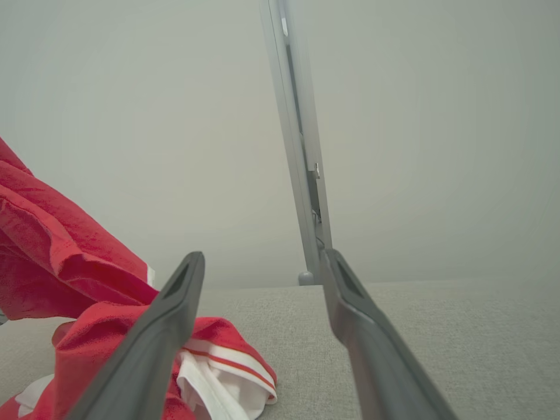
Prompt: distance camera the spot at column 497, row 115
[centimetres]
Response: Approximately 54.2cm.

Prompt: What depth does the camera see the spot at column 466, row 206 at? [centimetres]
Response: The camera is 59.6cm from the spot at column 466, row 206.

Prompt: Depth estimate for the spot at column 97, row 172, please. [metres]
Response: Maybe 0.723m.

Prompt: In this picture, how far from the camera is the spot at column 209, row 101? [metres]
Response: That's 0.622m.

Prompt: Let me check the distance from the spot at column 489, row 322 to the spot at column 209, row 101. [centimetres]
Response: Approximately 59.7cm.

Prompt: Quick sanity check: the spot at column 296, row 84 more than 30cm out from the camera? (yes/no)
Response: yes

